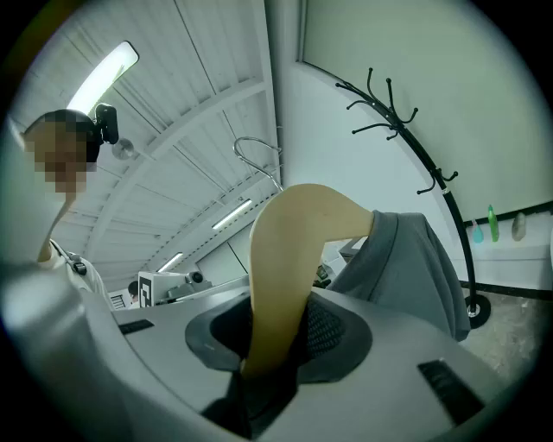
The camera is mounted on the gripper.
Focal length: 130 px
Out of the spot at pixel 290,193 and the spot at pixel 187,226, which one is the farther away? The spot at pixel 187,226.
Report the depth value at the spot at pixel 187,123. ~960 millimeters.
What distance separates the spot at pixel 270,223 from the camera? ~89 millimeters.
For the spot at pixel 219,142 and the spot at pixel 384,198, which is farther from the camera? The spot at pixel 219,142.
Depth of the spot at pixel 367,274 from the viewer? ~100 millimeters.
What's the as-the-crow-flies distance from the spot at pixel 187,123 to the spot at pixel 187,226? ~2517 millimeters.
